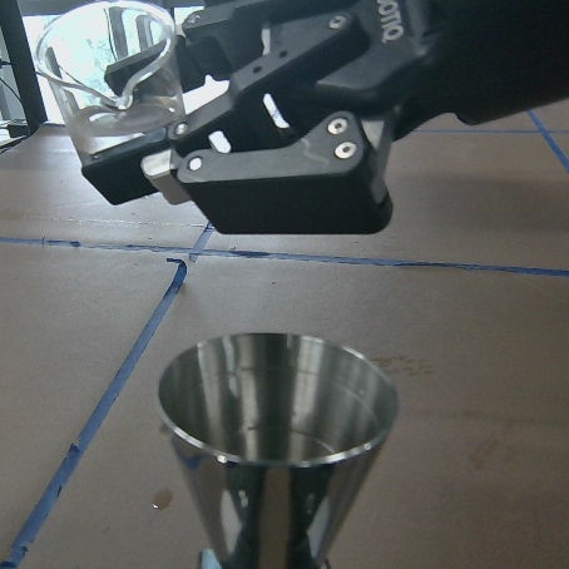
> Tracing a straight line with your finger from the cup toward the jigger, do you move right or left?
right
> Would cropping away the right half of the photo leave the cup in it?
yes
> Which of the jigger or the cup survives longer if the picture is cropped upward from its bottom?
the cup
